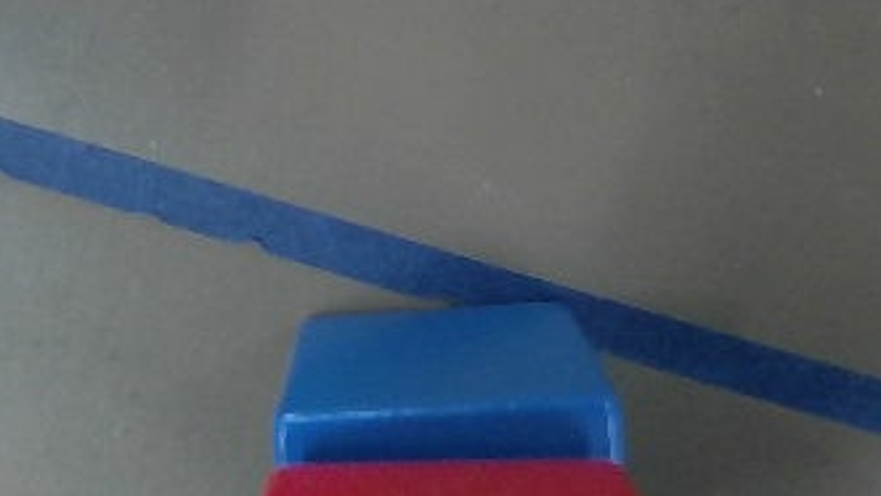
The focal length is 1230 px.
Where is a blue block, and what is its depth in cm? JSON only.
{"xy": [484, 383], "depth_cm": 18.1}
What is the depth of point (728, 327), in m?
0.221
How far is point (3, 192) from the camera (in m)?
0.218
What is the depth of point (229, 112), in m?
0.215
